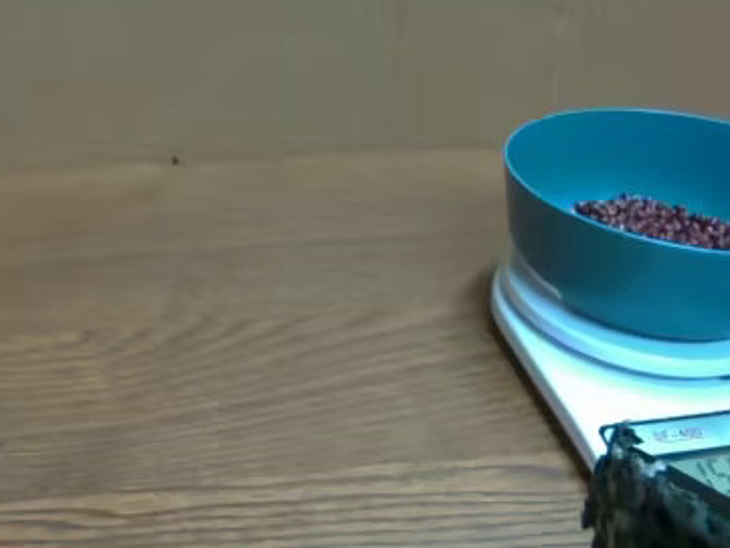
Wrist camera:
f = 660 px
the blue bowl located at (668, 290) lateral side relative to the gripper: right
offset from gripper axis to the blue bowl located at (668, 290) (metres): right 0.167; down 0.072
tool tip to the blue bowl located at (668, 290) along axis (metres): 0.177
